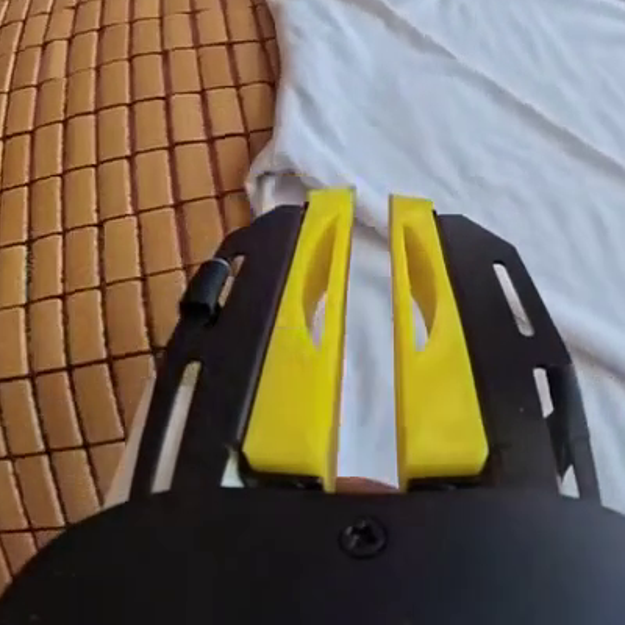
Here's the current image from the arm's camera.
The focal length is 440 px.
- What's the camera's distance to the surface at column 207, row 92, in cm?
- Around 27.5 centimetres.
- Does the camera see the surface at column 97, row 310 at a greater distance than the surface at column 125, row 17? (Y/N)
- N
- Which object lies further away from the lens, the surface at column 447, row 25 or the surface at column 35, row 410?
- Looks like the surface at column 447, row 25.
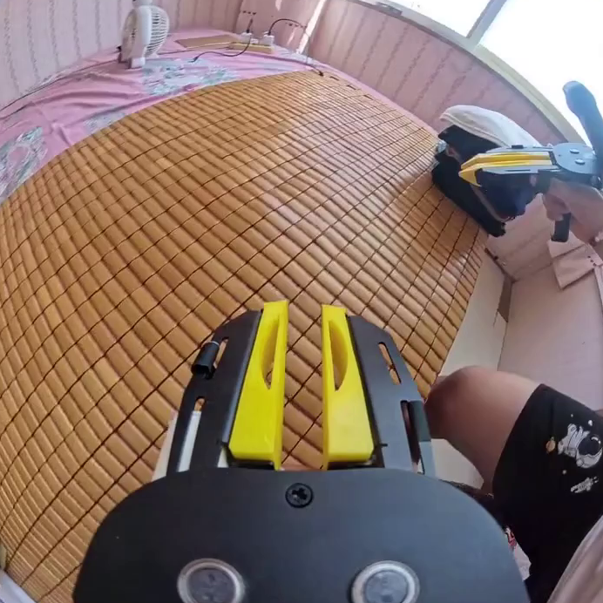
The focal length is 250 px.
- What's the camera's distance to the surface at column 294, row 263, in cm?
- Around 35.9 centimetres.
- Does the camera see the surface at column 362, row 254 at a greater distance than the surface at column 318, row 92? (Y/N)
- N
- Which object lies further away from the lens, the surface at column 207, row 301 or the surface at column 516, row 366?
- Looks like the surface at column 516, row 366.
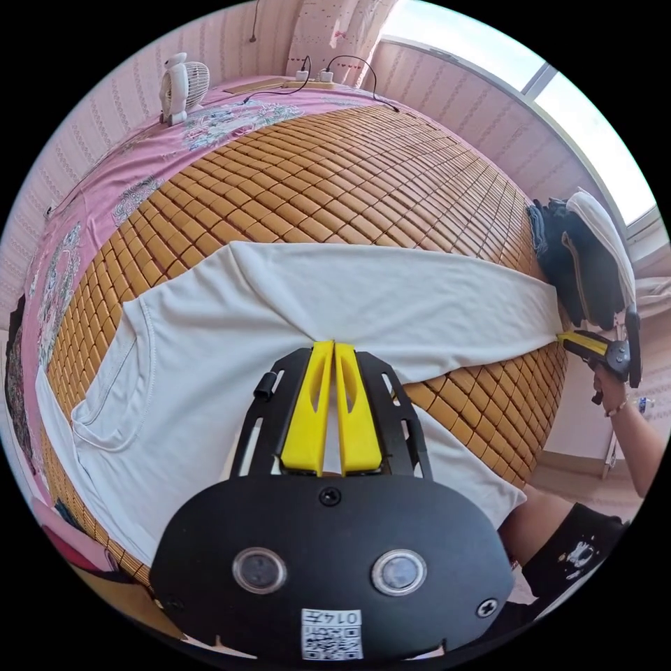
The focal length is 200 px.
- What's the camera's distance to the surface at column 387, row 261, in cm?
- Around 22.3 centimetres.
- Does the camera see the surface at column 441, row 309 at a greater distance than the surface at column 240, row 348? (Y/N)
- Y
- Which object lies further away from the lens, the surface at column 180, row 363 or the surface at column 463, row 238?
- Looks like the surface at column 463, row 238.
